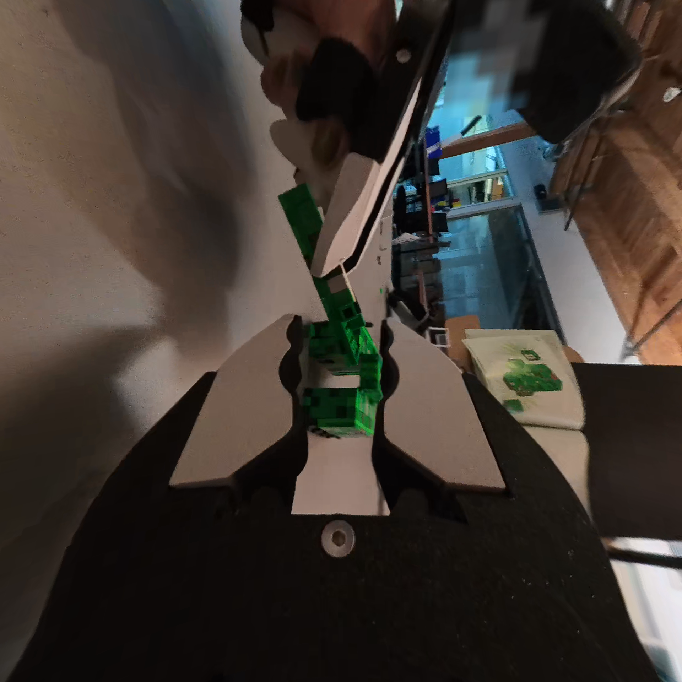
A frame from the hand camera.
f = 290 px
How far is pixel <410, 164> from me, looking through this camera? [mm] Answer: 3644 millimeters
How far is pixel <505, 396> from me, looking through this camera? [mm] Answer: 478 millimeters
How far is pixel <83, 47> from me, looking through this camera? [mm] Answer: 104 millimeters
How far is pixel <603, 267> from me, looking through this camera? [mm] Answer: 4104 millimeters
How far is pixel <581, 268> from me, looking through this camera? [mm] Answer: 4246 millimeters
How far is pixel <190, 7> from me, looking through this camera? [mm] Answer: 155 millimeters
